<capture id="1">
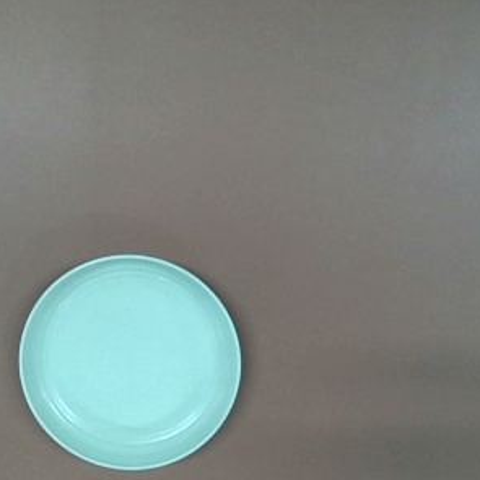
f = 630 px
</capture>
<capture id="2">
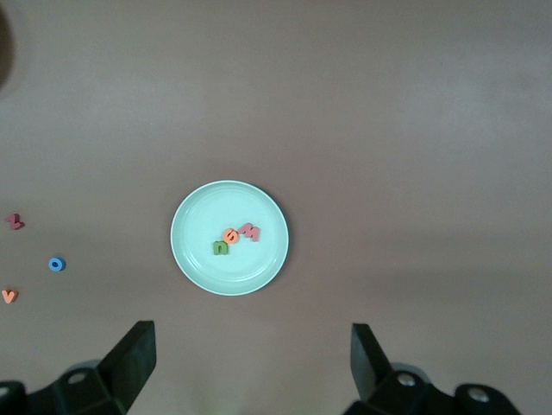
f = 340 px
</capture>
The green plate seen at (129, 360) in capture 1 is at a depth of 58 centimeters.
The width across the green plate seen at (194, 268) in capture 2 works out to 20 centimeters.
